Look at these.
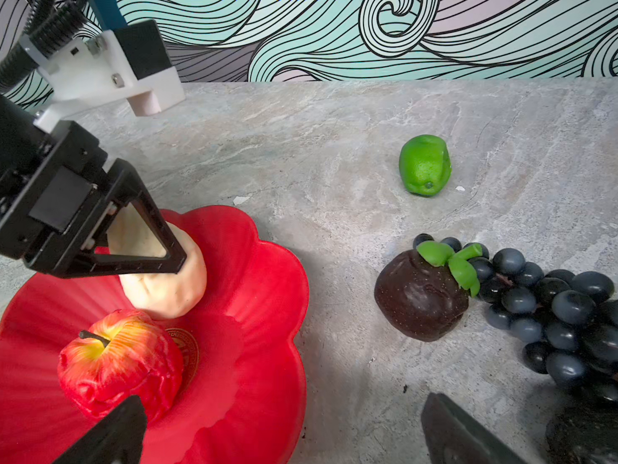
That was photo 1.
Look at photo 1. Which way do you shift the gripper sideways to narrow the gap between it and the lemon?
right
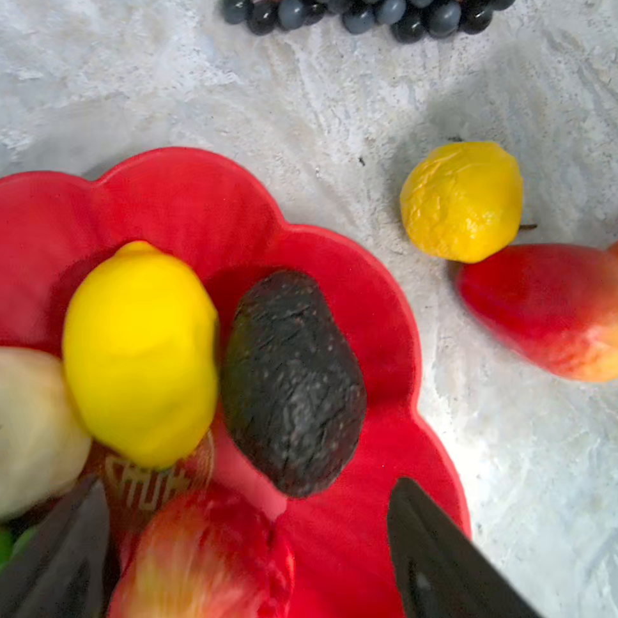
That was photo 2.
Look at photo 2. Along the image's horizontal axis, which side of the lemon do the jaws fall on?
right
